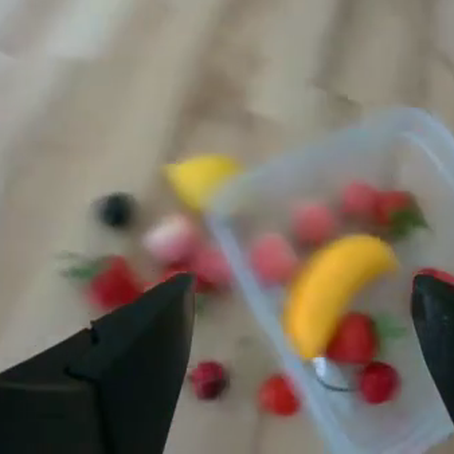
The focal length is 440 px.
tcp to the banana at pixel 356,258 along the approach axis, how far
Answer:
Around 6.1 in forward.
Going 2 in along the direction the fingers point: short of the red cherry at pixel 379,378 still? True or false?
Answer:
true
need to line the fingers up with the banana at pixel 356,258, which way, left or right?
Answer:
I'd say right.
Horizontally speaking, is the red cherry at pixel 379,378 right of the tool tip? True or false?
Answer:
true
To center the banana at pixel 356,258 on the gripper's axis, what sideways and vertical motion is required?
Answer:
It's 1.9 in right and 2.6 in down.
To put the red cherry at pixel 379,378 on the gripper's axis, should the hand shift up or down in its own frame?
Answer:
Go down.
